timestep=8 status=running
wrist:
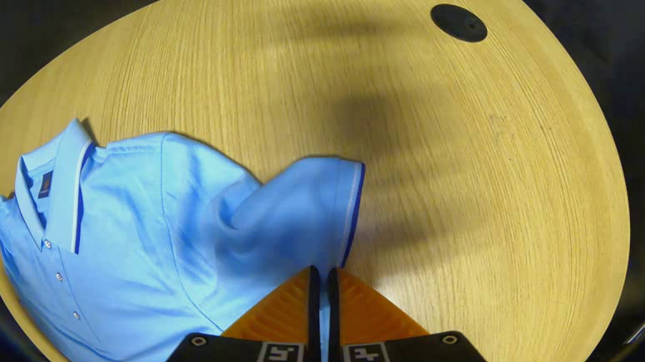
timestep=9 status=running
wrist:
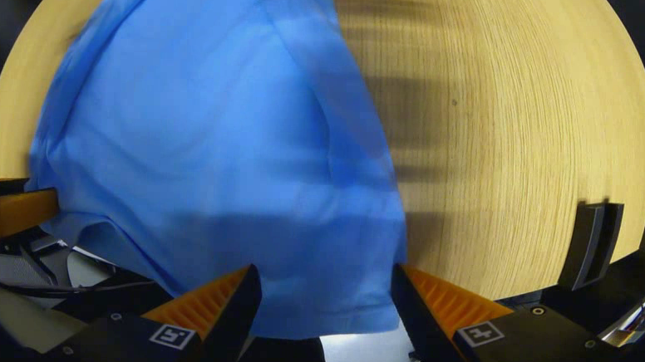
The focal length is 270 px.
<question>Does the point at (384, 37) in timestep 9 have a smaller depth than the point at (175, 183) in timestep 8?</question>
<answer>yes</answer>
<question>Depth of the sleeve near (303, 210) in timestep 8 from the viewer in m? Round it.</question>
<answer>0.14 metres</answer>
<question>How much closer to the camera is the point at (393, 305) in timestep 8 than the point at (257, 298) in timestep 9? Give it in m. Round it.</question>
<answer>0.03 metres</answer>
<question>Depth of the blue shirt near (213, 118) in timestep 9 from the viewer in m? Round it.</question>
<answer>0.13 metres</answer>
